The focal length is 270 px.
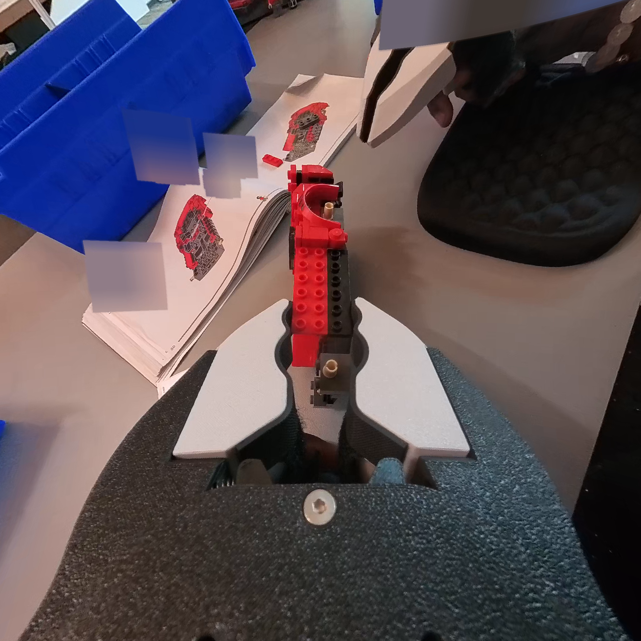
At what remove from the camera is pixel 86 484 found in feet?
0.59

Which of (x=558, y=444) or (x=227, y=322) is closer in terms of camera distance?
(x=558, y=444)

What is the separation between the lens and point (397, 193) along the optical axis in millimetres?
219

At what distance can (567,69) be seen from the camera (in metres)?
0.20

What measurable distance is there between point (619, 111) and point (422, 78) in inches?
5.58

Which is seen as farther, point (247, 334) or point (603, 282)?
point (603, 282)

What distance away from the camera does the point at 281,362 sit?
0.10 meters

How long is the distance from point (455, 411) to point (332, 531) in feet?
0.14

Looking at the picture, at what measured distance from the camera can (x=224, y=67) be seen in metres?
0.29

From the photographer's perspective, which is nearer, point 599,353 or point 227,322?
point 599,353

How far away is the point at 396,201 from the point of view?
217 mm

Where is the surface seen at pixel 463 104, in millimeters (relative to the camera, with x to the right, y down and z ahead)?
(128, -193, 241)

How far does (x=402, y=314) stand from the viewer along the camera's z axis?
17.5 centimetres

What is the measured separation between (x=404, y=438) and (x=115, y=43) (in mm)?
561

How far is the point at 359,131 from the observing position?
0.580 feet

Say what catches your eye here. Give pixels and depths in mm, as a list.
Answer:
- open instruction booklet (194, 277): 233 mm
- grey bench (451, 312): 168 mm

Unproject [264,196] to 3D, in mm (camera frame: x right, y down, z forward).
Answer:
(-46, -102, 222)

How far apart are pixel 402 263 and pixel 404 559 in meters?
0.17
